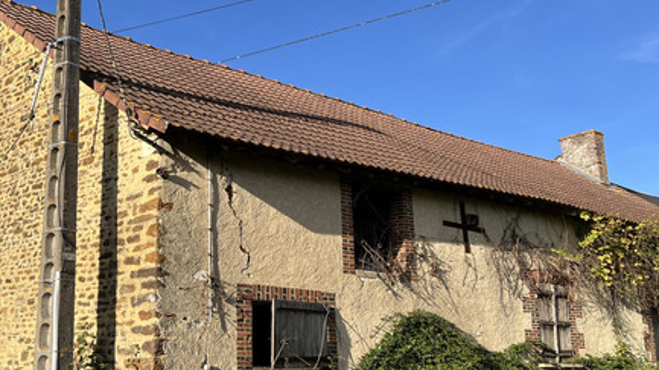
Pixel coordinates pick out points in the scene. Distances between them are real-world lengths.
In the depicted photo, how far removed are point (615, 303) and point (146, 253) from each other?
33.6ft

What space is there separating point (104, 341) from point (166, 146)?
8.38ft

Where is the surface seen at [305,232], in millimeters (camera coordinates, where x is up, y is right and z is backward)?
(-661, -348, -9719)

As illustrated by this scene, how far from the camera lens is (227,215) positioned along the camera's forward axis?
8914 mm

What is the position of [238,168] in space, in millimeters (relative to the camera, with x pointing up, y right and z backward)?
(219, -1216, -9218)

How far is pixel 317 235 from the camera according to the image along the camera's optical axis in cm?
987

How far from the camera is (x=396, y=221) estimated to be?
443 inches

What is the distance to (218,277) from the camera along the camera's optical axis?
8586 millimetres

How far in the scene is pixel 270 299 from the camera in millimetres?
9047

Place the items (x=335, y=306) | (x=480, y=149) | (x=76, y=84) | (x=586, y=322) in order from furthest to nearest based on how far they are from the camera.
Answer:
(x=480, y=149) → (x=586, y=322) → (x=335, y=306) → (x=76, y=84)

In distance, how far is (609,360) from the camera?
523 inches

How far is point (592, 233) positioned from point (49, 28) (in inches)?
421

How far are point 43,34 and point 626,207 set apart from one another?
549 inches

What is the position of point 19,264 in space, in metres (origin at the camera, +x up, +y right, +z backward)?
(-1.14, -4.49, -9.71)

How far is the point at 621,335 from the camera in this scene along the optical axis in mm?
14404

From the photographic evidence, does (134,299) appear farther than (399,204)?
No

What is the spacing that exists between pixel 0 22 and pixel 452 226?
8.23 m

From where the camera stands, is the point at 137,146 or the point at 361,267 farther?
the point at 361,267

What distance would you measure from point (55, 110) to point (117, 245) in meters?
1.83

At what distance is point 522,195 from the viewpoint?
12711mm

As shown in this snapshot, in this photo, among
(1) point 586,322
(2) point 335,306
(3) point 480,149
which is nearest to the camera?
(2) point 335,306

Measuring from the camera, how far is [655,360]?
15103 millimetres

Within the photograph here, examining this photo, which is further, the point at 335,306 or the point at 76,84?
the point at 335,306
